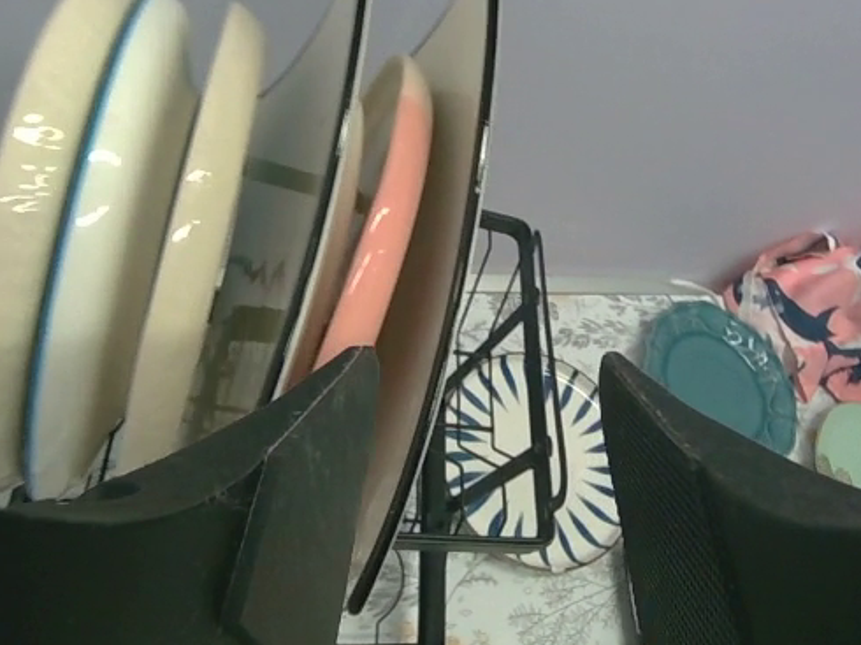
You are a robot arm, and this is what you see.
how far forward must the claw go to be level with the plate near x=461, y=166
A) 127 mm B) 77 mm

B

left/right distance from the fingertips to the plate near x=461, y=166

7 mm to the left

